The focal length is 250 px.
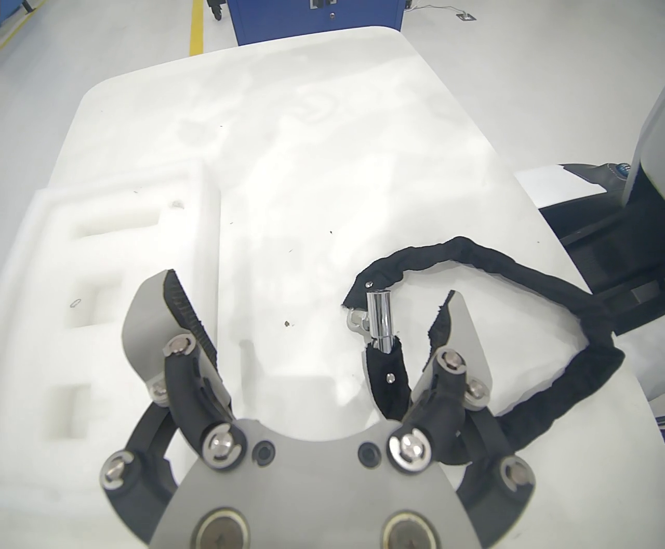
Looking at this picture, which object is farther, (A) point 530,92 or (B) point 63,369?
(A) point 530,92

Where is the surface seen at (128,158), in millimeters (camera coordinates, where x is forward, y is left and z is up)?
(326, 261, 165)

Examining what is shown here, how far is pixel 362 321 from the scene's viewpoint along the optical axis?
201 mm

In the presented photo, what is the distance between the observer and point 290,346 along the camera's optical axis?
0.698 feet

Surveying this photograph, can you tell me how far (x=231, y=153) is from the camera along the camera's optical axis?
1.048ft

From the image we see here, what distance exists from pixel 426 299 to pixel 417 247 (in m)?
0.055

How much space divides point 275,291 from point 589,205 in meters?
0.799

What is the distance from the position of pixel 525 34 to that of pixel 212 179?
2713mm

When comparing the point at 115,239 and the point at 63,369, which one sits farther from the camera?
the point at 115,239

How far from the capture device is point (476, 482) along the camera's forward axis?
63 millimetres

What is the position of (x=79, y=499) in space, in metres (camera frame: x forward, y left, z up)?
(0.139, 0.154, -0.142)

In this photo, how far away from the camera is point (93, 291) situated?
0.215 m

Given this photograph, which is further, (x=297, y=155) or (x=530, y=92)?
(x=530, y=92)

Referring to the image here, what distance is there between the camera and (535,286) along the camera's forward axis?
212 millimetres

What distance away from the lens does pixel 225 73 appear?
1.313 ft

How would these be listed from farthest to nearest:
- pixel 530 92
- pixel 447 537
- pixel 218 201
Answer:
pixel 530 92
pixel 218 201
pixel 447 537

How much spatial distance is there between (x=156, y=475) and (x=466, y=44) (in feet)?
8.024

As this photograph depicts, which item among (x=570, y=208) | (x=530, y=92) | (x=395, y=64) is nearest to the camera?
(x=395, y=64)

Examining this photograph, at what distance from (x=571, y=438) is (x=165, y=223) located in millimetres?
390

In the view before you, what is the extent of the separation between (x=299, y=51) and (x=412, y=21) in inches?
83.33

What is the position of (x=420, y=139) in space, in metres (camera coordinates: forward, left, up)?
(0.313, -0.132, 0.179)

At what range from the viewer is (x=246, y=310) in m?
0.229

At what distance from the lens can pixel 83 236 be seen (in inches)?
9.62
